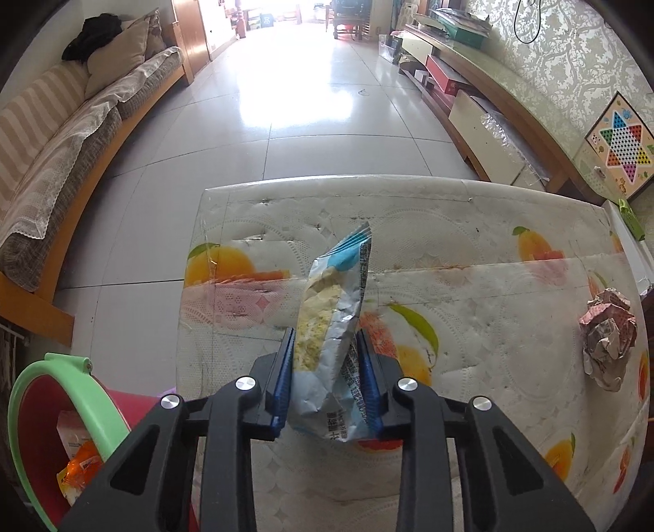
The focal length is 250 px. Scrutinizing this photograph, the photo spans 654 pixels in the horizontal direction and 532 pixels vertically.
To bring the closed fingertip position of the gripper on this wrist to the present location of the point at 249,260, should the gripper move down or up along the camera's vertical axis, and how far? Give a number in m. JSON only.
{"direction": "up", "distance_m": 0.044}

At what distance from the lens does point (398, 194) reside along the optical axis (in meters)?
0.169

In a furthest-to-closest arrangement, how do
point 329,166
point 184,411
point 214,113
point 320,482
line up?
point 214,113, point 329,166, point 320,482, point 184,411

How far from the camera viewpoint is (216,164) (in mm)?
822

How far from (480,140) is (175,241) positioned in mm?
1080

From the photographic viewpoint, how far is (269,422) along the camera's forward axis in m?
0.065

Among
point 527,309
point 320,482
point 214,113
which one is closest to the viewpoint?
point 320,482

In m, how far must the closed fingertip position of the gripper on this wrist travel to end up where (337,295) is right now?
0.043

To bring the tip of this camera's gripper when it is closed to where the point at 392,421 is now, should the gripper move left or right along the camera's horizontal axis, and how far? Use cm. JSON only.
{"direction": "right", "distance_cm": 2.0}

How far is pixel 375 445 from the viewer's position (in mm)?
103

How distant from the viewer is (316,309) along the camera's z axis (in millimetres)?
99

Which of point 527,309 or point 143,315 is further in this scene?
point 143,315

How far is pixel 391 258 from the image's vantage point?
148mm

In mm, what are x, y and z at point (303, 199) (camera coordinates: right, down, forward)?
(-16, -52, 165)

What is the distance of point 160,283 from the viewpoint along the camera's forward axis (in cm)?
61.1

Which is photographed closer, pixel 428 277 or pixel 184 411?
pixel 184 411

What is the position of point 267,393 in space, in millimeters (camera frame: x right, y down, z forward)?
(-20, 39, 75)

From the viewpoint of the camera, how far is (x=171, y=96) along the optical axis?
120.8 centimetres

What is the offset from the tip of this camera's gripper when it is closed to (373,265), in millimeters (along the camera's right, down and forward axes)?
(27, -40, 15)

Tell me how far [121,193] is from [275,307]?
1151 millimetres

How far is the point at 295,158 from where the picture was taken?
0.827 m

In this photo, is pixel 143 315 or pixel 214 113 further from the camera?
pixel 214 113

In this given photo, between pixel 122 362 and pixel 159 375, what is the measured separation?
15.3cm

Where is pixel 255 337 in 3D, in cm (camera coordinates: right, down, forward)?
(-3.8, 3.3, 12.6)

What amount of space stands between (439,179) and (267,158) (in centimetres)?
79.8

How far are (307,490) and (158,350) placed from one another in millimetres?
623

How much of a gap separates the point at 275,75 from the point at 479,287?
1.747 meters
